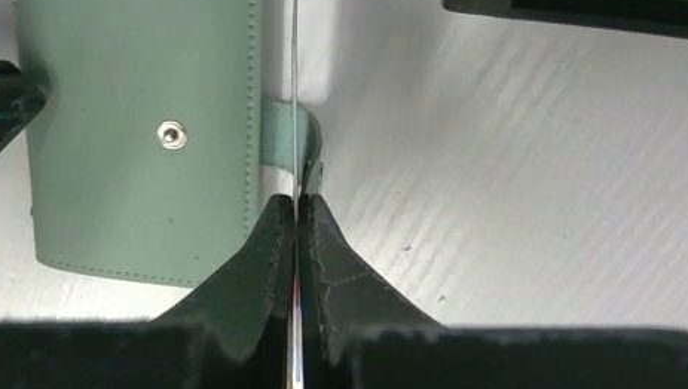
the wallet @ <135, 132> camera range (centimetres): 19.5
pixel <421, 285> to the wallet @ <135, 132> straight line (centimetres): 10.3
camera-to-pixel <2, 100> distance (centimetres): 17.1
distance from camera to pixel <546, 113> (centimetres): 18.7
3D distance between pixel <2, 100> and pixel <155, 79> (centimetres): 4.3
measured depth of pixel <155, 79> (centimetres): 18.8
